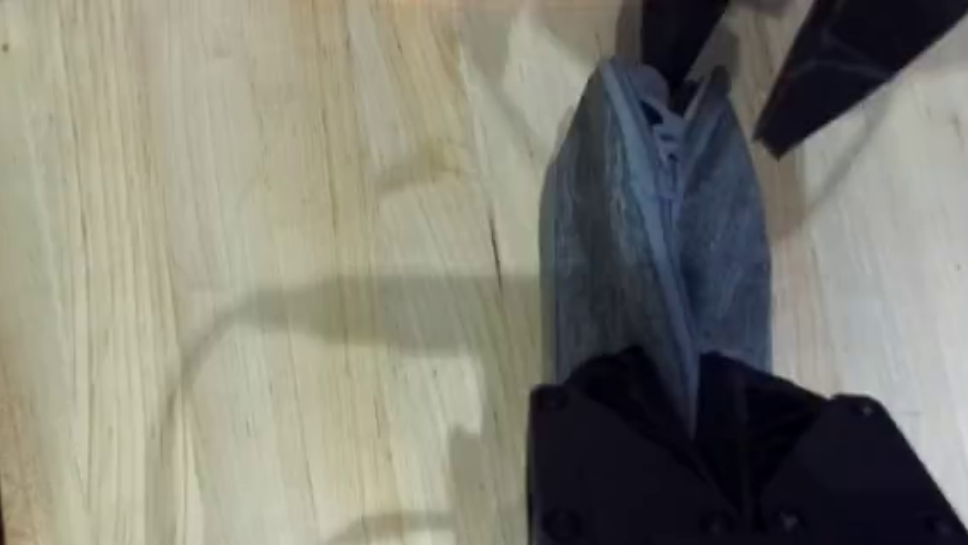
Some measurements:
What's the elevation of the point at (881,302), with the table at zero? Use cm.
Its height is 0.0 cm.
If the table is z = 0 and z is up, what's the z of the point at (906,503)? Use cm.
Its height is 17.3 cm.
